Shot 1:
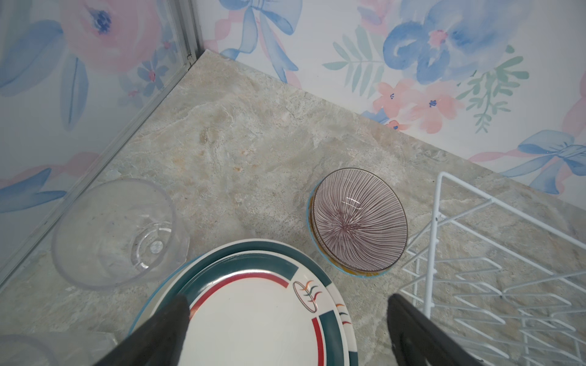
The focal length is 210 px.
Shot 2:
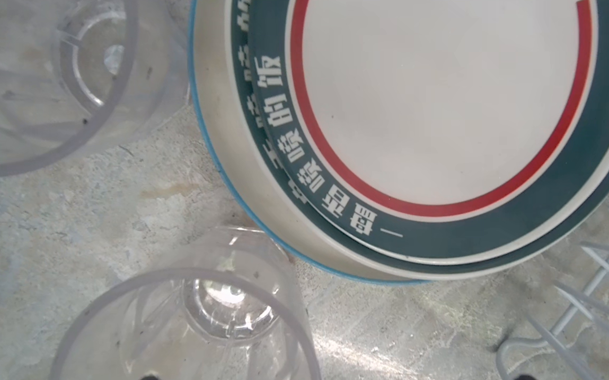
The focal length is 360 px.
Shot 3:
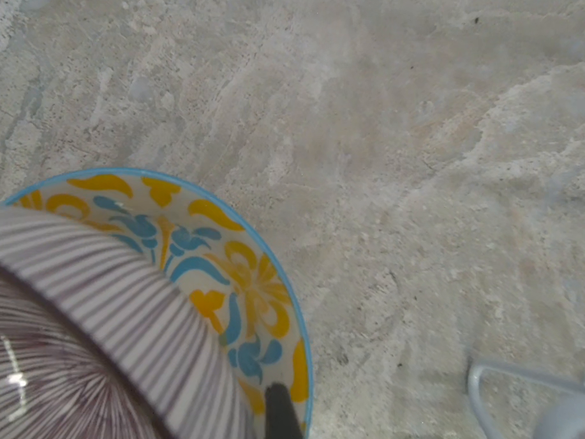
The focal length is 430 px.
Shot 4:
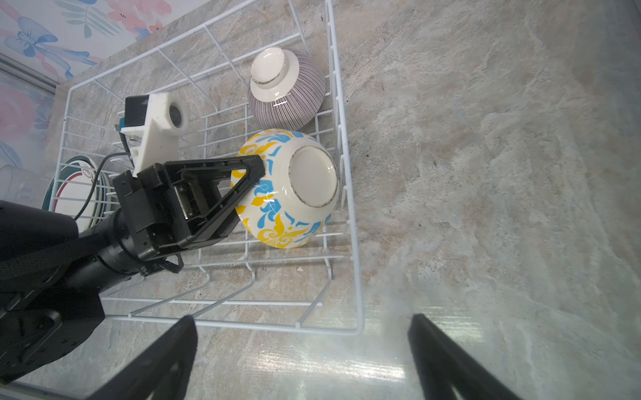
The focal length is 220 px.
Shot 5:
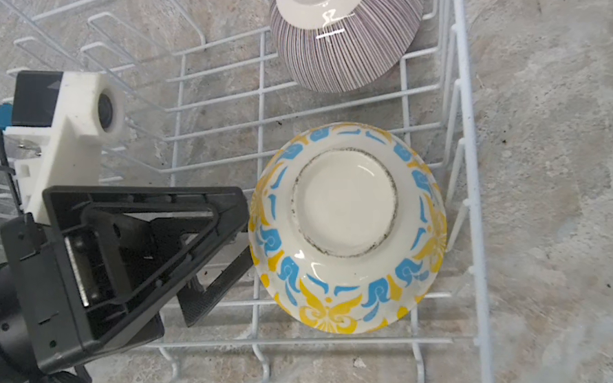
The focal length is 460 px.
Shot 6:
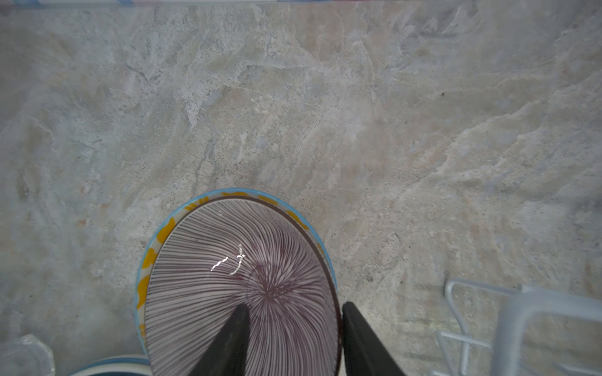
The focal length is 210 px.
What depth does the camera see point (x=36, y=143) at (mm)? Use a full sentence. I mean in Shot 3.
Seen from the camera, point (x=36, y=143) lies at a depth of 173 millimeters.

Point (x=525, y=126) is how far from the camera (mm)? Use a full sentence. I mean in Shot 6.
From where the picture was taken, point (x=525, y=126) is about 168 millimeters away.

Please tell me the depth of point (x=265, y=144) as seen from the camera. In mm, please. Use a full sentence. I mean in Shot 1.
The distance between the lens and point (x=265, y=144) is 327 millimeters.

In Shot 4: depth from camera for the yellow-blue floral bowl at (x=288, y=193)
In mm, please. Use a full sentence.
The distance between the lens and the yellow-blue floral bowl at (x=288, y=193) is 199 millimeters.

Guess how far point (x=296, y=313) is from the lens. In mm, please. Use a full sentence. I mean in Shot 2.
Along the camera's viewing axis, point (x=296, y=313) is 201 millimeters out.

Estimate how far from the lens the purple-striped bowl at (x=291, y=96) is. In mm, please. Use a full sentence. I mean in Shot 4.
Relative to the camera, the purple-striped bowl at (x=291, y=96) sits at a depth of 274 millimeters.

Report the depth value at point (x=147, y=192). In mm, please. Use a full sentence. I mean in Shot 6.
From where the picture was taken, point (x=147, y=192) is about 191 millimeters away.

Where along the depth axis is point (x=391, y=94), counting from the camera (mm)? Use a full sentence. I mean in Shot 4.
Point (x=391, y=94) has a depth from the camera of 298 millimeters.

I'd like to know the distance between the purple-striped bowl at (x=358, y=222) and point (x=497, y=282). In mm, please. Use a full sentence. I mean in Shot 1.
Point (x=497, y=282) lies at a distance from the purple-striped bowl at (x=358, y=222) of about 238 millimeters.

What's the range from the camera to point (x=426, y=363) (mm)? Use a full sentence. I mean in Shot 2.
Point (x=426, y=363) sits 214 millimeters from the camera.

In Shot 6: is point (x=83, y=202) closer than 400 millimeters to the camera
Yep.

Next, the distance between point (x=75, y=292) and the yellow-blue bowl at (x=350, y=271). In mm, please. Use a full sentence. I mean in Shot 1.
Taking depth into account, point (x=75, y=292) and the yellow-blue bowl at (x=350, y=271) are 290 millimeters apart.

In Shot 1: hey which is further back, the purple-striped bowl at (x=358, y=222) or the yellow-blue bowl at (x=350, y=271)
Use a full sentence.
Of the purple-striped bowl at (x=358, y=222) and the yellow-blue bowl at (x=350, y=271), the camera is farther from the purple-striped bowl.

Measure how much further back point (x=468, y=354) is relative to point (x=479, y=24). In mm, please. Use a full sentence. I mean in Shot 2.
Subtracting the depth of point (x=479, y=24) from that of point (x=468, y=354) gives 52 millimeters.

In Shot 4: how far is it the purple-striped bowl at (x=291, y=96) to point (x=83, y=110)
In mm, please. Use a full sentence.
Taking depth into account, the purple-striped bowl at (x=291, y=96) and point (x=83, y=110) are 640 millimeters apart.

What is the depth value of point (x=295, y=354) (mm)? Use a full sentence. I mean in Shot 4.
Point (x=295, y=354) appears at a camera distance of 282 millimeters.

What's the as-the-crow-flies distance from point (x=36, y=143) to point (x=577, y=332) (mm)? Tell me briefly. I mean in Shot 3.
Straight-line distance, point (x=36, y=143) to point (x=577, y=332): 248 millimeters.

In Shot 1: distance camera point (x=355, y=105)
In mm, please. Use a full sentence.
Point (x=355, y=105) has a depth from the camera of 403 millimeters.

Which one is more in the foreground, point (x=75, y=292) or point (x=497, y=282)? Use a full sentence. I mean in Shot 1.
For point (x=75, y=292) versus point (x=497, y=282), closer to the camera is point (x=75, y=292).

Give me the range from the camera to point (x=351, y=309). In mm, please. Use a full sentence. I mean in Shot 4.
The z-distance from the camera to point (x=351, y=309) is 268 millimeters.

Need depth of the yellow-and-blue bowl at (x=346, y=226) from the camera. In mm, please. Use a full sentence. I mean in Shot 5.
Judging by eye, the yellow-and-blue bowl at (x=346, y=226) is 230 millimeters from the camera.

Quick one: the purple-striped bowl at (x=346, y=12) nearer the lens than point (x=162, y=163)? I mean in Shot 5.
Yep.

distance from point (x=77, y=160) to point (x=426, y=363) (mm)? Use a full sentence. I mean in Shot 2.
The segment joining point (x=77, y=160) and point (x=426, y=363) has a length of 224 millimeters.

